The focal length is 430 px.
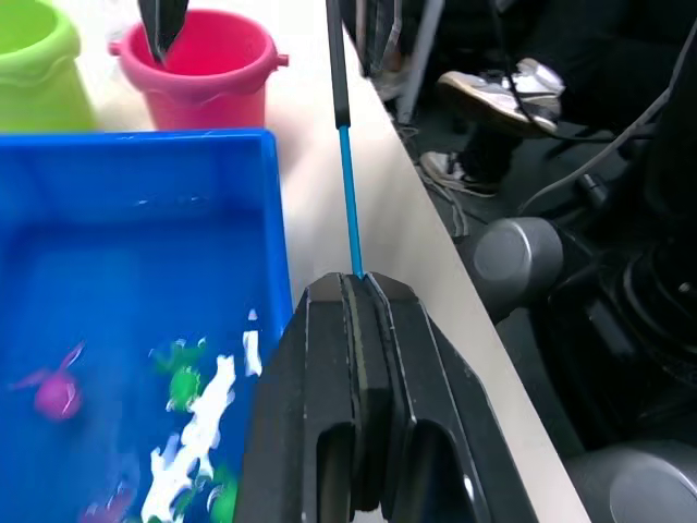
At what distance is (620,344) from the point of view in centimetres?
40.3

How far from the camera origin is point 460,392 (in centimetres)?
6.0

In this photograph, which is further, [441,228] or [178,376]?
[441,228]

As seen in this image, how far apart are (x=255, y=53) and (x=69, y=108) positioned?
149 millimetres

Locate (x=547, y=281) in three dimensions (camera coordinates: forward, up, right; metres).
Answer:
(0.454, -0.023, 0.223)

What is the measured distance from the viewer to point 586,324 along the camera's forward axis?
432 mm

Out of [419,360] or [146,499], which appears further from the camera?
[146,499]

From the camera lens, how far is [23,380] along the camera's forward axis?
0.224 meters

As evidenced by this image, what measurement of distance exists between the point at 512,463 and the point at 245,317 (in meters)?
0.219

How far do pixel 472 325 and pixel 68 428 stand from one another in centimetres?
24.9

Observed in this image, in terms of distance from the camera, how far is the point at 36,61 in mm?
284

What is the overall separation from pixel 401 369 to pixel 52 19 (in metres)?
0.390

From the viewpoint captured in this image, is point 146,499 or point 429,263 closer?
point 146,499

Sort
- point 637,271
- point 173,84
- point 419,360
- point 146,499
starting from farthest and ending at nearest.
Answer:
point 637,271 → point 173,84 → point 146,499 → point 419,360

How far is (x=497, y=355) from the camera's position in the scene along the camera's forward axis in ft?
0.932

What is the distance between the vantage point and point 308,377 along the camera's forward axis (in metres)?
0.060

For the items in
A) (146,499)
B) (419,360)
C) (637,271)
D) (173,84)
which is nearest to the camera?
(419,360)

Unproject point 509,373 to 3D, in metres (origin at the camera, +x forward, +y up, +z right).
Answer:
(0.276, -0.074, 0.110)

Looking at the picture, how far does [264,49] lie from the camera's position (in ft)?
1.052

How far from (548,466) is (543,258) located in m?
0.256

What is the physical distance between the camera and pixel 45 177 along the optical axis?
0.859 feet

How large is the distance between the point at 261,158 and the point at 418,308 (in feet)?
0.721

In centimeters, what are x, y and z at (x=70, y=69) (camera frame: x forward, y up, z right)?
(30.9, 14.0, -19.6)
